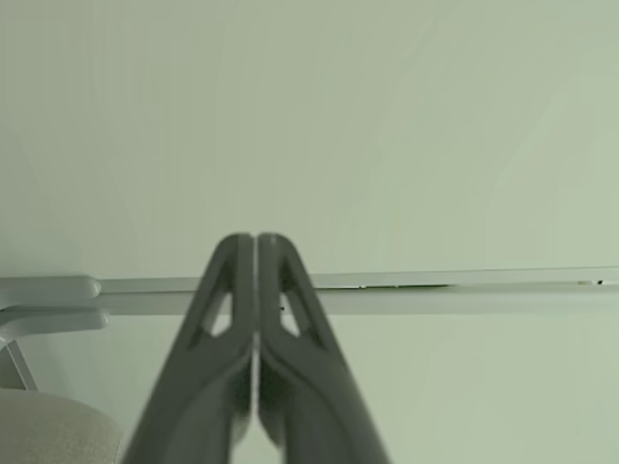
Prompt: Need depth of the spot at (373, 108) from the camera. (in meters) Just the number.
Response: 0.711

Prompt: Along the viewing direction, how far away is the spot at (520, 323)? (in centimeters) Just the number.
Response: 94.7

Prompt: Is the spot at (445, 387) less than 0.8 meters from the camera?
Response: no

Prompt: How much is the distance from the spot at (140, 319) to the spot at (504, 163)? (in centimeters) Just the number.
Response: 54.0

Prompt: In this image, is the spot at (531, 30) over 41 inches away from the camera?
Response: no

